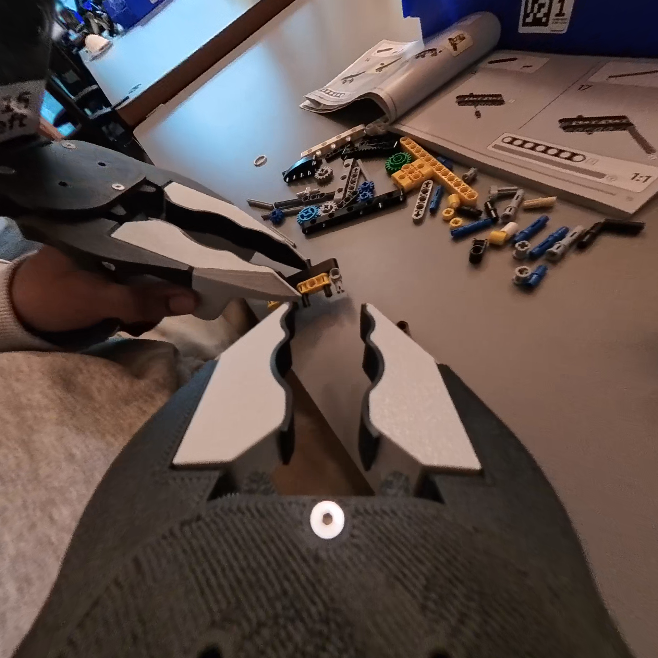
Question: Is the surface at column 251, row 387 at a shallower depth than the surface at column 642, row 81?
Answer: Yes.

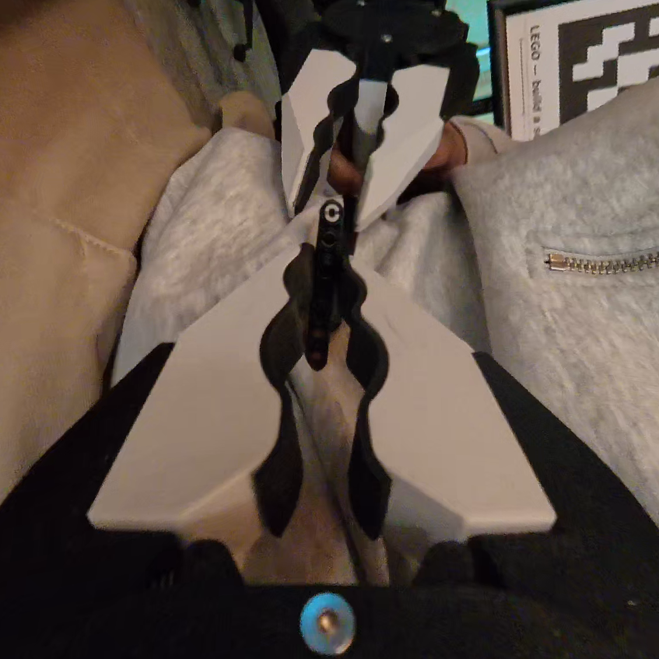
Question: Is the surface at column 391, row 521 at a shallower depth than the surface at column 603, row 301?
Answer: Yes.

